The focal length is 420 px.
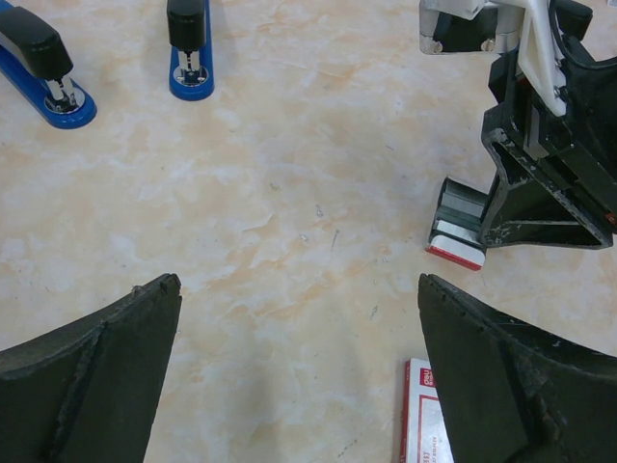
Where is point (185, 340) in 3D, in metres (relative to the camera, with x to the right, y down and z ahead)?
(-0.072, 0.064, 0.242)

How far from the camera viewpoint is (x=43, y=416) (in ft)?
0.224

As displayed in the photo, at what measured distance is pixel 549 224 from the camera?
0.248 meters

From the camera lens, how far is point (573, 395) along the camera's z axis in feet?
0.220

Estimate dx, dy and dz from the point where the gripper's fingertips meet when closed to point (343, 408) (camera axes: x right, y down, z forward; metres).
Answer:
(0.024, 0.081, 0.087)

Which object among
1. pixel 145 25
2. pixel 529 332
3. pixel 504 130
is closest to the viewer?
pixel 529 332

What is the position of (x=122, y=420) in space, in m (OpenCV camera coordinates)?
(-0.045, 0.046, 0.100)

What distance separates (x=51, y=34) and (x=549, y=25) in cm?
28.8

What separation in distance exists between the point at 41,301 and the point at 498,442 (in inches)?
9.84

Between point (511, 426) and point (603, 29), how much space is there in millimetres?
586

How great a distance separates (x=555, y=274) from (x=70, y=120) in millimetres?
377

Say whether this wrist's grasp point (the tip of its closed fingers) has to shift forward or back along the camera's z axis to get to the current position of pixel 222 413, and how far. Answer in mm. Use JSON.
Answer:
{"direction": "forward", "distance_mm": 77}

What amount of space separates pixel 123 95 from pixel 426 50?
0.255 m

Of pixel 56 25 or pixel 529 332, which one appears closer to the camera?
pixel 529 332

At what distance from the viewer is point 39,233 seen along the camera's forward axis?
263 millimetres

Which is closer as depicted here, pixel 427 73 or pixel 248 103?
pixel 248 103

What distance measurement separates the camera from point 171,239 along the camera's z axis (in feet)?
0.901

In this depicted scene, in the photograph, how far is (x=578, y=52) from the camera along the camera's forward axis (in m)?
0.202

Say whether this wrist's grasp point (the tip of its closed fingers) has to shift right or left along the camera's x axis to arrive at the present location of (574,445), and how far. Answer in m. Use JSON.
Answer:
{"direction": "right", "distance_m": 0.047}

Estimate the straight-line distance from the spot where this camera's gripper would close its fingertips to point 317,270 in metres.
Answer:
0.131

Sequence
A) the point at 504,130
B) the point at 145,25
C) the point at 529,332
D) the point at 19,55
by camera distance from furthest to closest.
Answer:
the point at 145,25, the point at 19,55, the point at 504,130, the point at 529,332

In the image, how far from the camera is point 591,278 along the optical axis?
1.014ft

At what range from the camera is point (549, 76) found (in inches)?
6.82

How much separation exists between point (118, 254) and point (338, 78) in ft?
0.809

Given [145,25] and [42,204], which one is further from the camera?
[145,25]

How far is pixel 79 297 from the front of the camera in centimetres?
24.6

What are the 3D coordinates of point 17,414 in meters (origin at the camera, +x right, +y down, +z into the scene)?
(-0.044, 0.028, 0.062)
